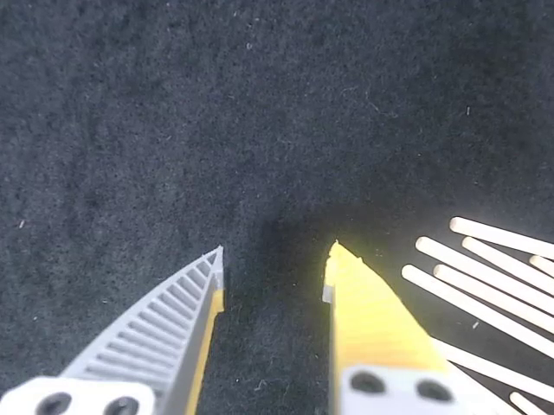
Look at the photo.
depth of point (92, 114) 13.4 cm
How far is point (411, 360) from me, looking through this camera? 8.2 cm
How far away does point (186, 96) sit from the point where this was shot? 13.4 cm
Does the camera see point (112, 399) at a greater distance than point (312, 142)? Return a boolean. false
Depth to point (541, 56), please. 13.8 cm
